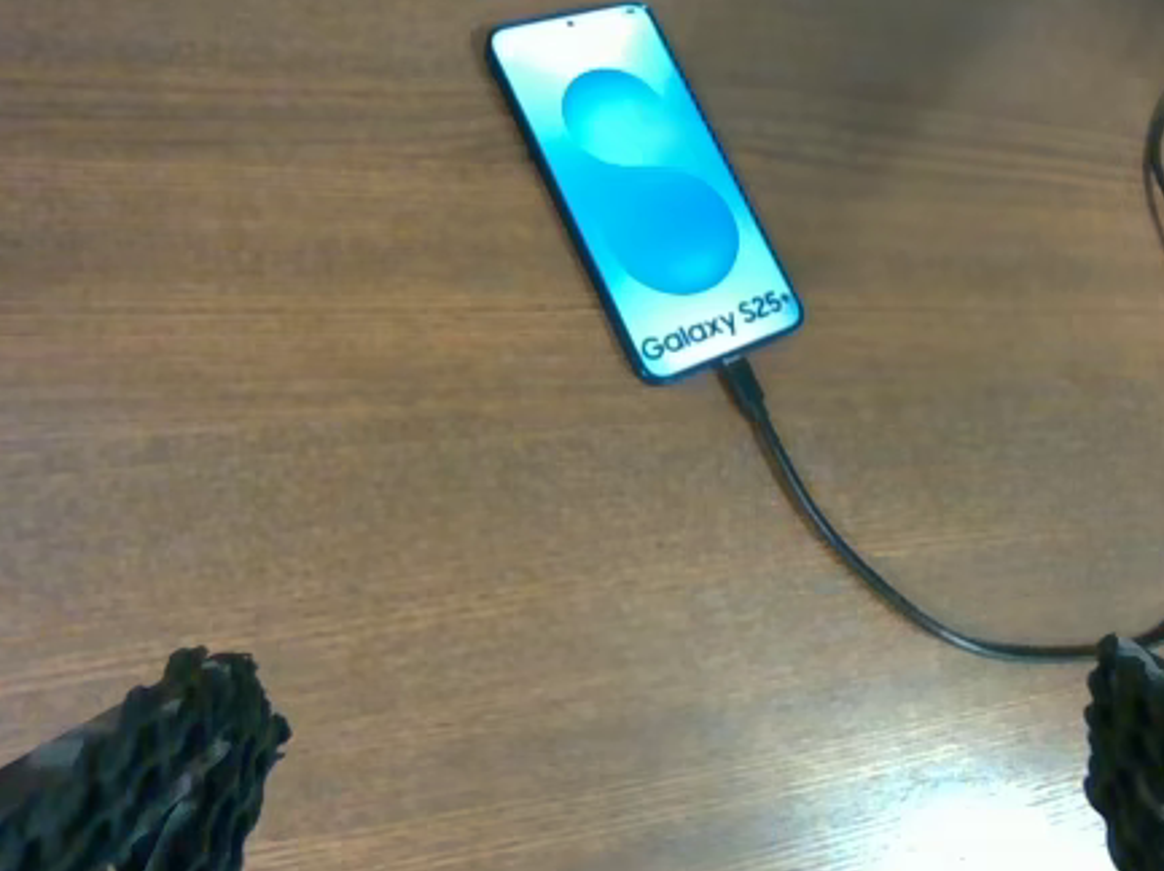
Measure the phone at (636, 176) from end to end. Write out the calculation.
Real size ≈ 15.5 cm
Edge pixels: (556, 15), (727, 357)
Size in pixels = sqrt((727 - 556)^2 + (357 - 15)^2) = 382 px
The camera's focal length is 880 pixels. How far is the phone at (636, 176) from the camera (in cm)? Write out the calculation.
Depth = focal length * real size / size in pixels = 880 * 15.5 / 382 = 35.7 cm
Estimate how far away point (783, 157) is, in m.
0.382
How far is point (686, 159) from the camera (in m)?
0.351
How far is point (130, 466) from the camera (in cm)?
26.1
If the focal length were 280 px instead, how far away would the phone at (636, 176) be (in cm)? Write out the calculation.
Depth = focal length * real size / size in pixels = 280 * 15.5 / 382 = 11.4 cm
